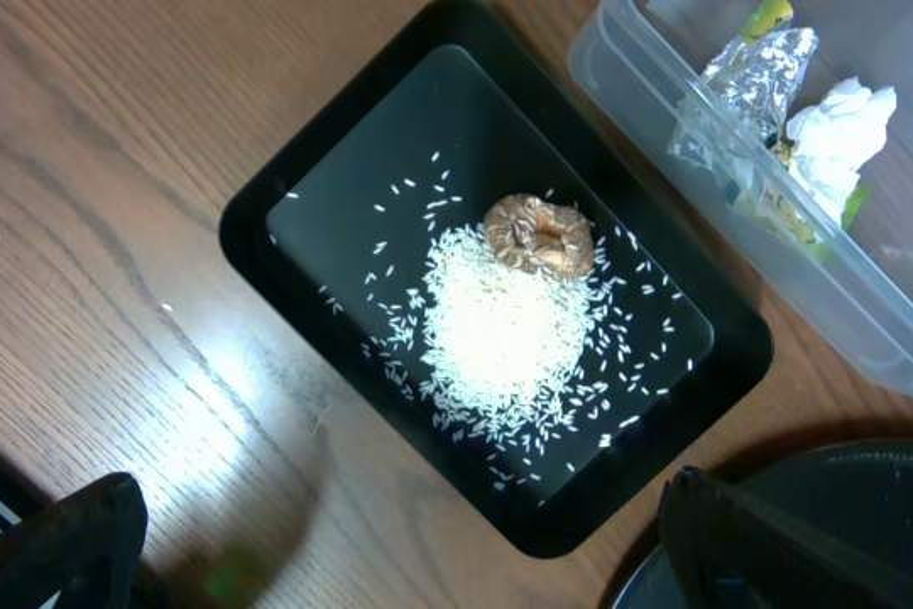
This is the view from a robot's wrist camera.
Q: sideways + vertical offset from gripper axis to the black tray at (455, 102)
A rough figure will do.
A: Move 3 centimeters right and 4 centimeters up.
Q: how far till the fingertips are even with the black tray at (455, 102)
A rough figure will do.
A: 26 centimeters from the fingertips.
